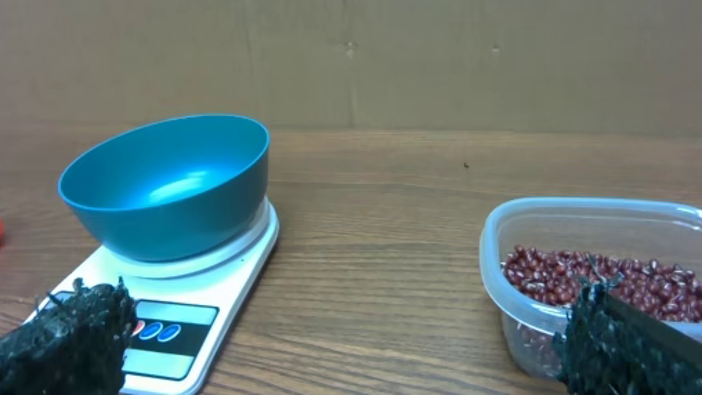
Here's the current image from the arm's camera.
### Quick one: lateral offset from the jaws to the white scale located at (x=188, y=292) in cm?
12.7 left

### Need the left-right offset of the blue bowl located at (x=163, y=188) wrt the fingertips. [cm]
18.8 left

### What is the depth gap between the gripper fingertips and the white scale, along the approach direction only in cm?
18.7

### In this picture, how far from the camera is the blue bowl in cm?
43.4

